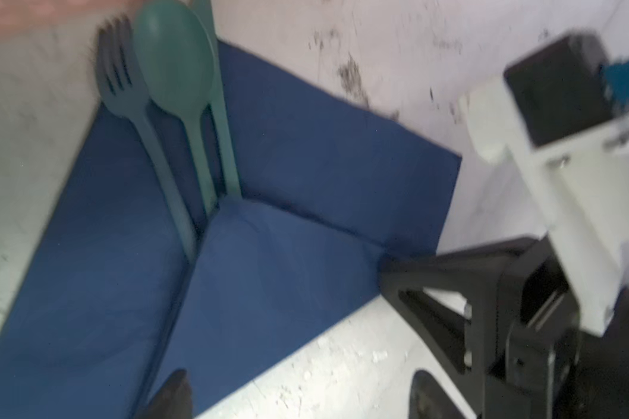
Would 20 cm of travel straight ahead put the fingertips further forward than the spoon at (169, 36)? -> yes
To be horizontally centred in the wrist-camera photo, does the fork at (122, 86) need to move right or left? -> right
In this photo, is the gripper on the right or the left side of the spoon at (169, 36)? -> right
